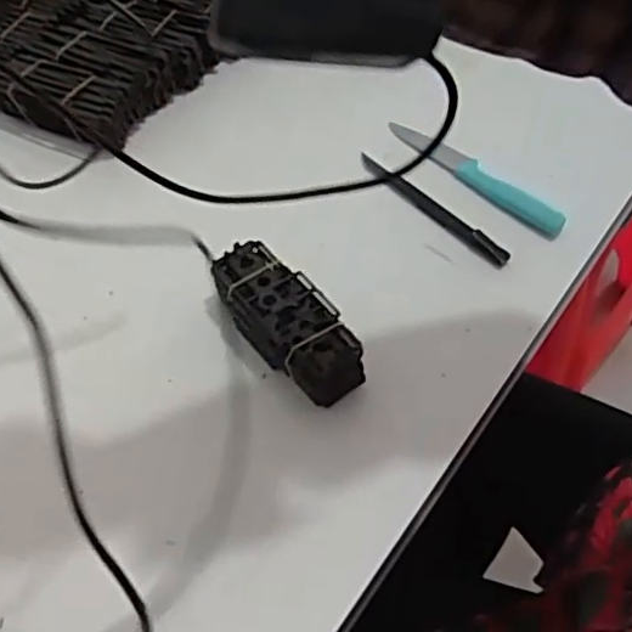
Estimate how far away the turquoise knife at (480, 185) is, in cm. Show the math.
Edges: (388, 122), (561, 230)
True size across the line of sight ≈ 16.4 cm
Apparent size = √((561 − 388)² + (230 − 122)²) = 204 px
Focal length ≈ 750 px
Depth = focal length × true size / apparent size = 750 × 16.4 / 204 = 60.3 cm
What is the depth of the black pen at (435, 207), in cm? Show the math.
Edges: (360, 154), (507, 262)
True size across the line of sight ≈ 14.1 cm
Apparent size = √((507 − 360)² + (262 − 154)²) = 182 px
Depth = focal length × true size / apparent size = 750 × 14.1 / 182 = 58.1 cm
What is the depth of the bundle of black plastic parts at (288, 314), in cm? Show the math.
Edges: (226, 250), (349, 393)
True size across the line of sight ≈ 12.4 cm
Apparent size = √((349 − 226)² + (393 − 250)²) = 189 px
Depth = focal length × true size / apparent size = 750 × 12.4 / 189 = 49.2 cm
